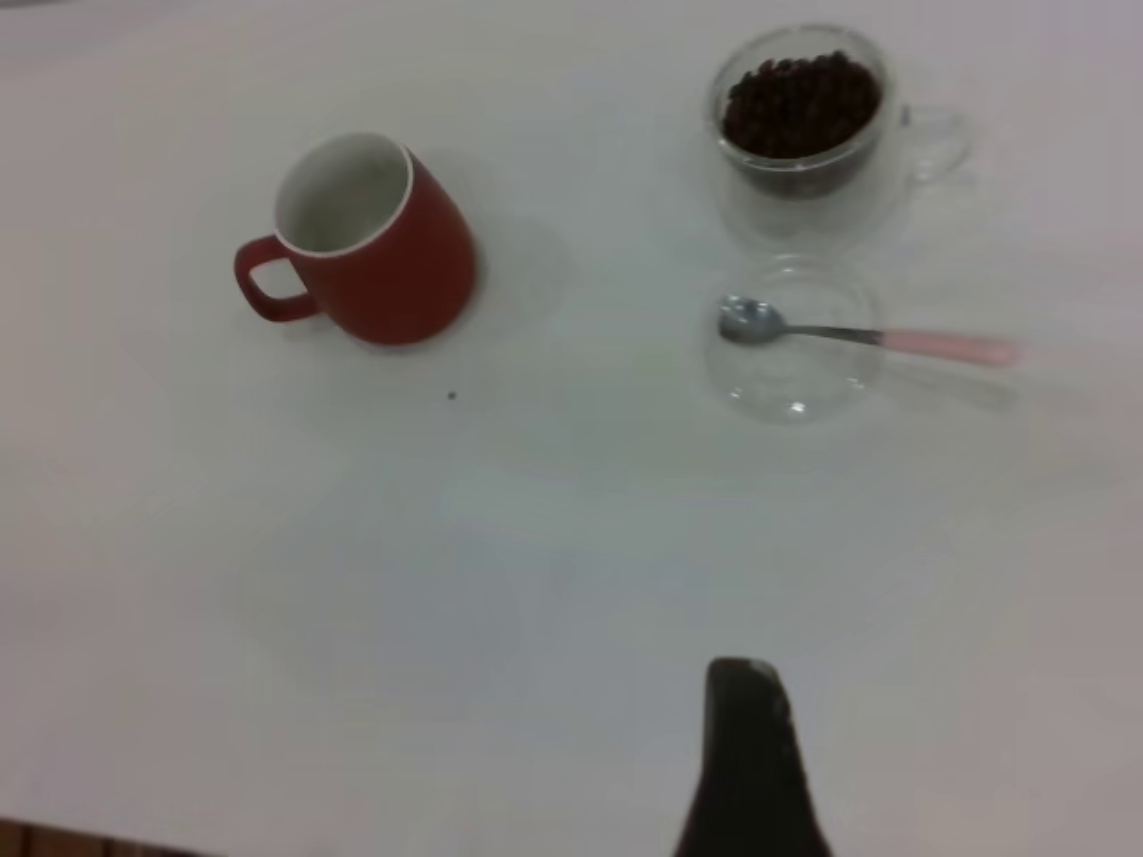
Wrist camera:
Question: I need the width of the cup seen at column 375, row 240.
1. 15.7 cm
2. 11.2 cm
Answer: 2. 11.2 cm

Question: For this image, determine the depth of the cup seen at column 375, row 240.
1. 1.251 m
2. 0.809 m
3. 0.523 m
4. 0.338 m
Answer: 3. 0.523 m

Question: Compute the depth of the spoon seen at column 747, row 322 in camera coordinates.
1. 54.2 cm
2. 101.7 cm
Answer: 1. 54.2 cm

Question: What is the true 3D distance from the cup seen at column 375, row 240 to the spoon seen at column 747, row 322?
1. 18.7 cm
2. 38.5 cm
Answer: 1. 18.7 cm

